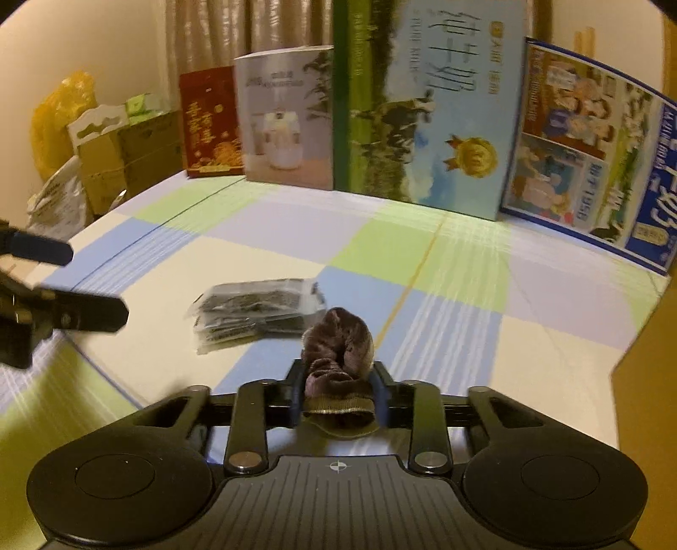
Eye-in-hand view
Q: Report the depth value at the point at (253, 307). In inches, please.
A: approx. 7.5 inches
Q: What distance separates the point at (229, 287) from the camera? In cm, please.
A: approx. 20.8 centimetres
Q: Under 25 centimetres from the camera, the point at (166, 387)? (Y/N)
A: Y
